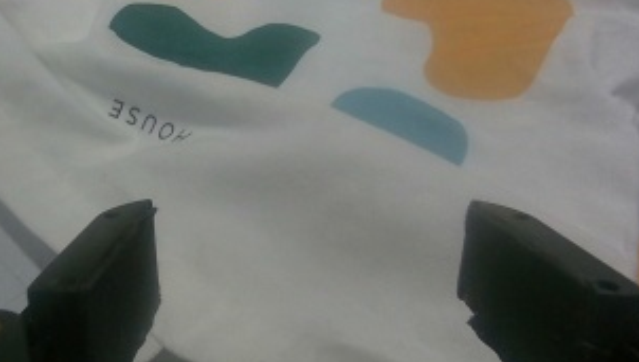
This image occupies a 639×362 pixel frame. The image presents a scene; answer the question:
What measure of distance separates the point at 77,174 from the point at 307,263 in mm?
111

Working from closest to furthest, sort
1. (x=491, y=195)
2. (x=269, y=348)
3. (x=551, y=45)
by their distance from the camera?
1. (x=269, y=348)
2. (x=491, y=195)
3. (x=551, y=45)

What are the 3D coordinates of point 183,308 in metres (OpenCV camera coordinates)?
(-0.044, 0.041, 0.142)

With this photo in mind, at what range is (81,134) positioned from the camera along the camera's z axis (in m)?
0.210

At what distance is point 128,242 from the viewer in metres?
0.077

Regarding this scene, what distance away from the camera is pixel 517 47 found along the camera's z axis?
0.847 feet

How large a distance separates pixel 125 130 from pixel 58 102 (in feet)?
0.111

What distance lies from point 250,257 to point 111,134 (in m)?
0.103

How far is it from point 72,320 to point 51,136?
0.578 ft

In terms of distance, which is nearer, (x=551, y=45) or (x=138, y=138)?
(x=138, y=138)

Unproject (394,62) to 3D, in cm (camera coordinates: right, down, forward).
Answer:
(4.0, -6.5, 26.3)

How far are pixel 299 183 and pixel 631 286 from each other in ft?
0.395

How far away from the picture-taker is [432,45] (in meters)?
0.271

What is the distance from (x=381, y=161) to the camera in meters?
0.181

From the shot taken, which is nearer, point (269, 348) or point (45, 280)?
point (45, 280)

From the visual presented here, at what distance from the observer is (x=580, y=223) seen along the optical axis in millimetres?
195

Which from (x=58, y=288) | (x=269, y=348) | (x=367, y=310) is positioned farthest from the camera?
(x=367, y=310)

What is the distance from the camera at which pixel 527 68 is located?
0.248m

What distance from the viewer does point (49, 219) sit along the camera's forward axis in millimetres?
169

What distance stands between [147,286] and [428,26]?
245 millimetres

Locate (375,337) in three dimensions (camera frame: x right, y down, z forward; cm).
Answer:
(1.7, 4.9, 14.3)

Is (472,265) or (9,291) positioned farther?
(9,291)

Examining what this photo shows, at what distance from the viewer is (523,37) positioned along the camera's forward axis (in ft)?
0.859
